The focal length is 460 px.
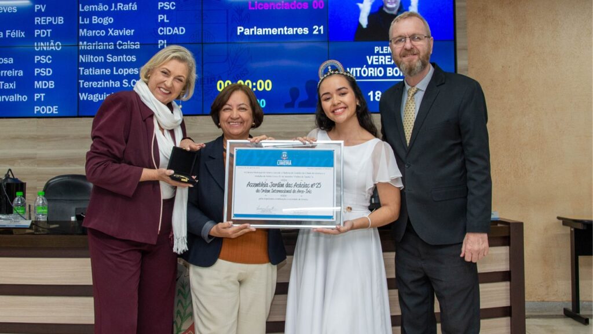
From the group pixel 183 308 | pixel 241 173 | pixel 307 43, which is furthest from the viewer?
pixel 307 43

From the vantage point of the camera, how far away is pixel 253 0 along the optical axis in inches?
170

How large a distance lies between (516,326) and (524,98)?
274 cm

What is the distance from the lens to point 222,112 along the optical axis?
2068 mm

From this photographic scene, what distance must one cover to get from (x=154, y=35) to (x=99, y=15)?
21.3 inches

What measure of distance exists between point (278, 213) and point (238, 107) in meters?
0.52

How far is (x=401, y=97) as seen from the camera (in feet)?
7.22

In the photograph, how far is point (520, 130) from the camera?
14.9 feet

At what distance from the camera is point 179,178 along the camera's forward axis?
1.87 meters

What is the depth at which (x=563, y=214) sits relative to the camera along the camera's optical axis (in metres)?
4.53

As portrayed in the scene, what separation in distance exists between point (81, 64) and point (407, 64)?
11.2 ft

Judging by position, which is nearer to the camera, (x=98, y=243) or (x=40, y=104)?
(x=98, y=243)

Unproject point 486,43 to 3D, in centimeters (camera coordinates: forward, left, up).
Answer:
(454, -186, 121)

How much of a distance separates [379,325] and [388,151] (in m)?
0.73

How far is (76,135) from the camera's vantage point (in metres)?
4.49

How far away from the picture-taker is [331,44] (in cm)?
429

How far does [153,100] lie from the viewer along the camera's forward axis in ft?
6.64

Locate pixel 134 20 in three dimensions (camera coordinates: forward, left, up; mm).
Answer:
(4312, 1502, 1362)

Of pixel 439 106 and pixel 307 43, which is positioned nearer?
pixel 439 106

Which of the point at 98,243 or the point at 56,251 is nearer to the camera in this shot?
the point at 98,243

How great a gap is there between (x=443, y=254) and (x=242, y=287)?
876mm

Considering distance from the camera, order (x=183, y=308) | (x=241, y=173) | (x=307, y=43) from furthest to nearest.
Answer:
(x=307, y=43)
(x=183, y=308)
(x=241, y=173)

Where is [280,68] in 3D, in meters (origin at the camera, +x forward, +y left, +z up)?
(4.32, 0.15, 0.92)
